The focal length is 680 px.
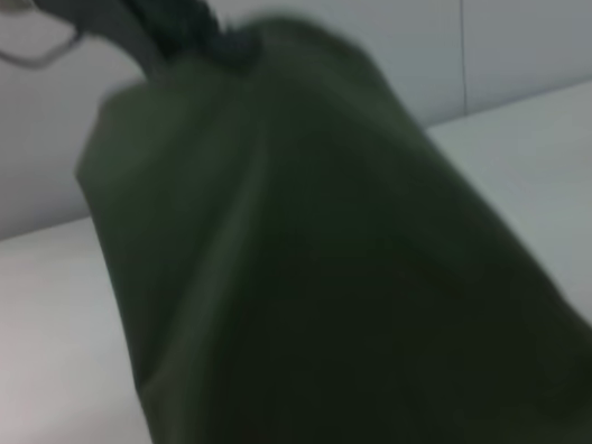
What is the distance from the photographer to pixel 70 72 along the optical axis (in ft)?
2.358

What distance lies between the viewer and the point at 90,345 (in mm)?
469

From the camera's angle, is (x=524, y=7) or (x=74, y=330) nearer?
(x=74, y=330)

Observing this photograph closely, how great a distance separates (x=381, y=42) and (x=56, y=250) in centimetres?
46.5

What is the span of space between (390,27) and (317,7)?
106 mm

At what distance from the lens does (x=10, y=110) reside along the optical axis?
27.87 inches

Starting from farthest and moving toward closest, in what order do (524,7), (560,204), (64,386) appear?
1. (524,7)
2. (560,204)
3. (64,386)

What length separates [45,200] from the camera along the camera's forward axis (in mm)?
748

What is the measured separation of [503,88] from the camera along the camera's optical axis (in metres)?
0.961

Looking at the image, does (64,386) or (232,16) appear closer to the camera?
(64,386)

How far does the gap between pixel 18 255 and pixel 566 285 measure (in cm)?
49.0

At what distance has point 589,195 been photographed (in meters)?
0.593

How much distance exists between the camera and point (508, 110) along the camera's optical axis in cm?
94.3

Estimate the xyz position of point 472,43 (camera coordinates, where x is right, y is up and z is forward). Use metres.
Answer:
(0.240, 0.244, 0.915)

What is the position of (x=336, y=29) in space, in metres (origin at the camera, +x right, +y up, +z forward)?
(0.050, 0.235, 0.825)

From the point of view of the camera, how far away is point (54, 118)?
2.383 ft

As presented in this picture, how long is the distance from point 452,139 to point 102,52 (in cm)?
41.8
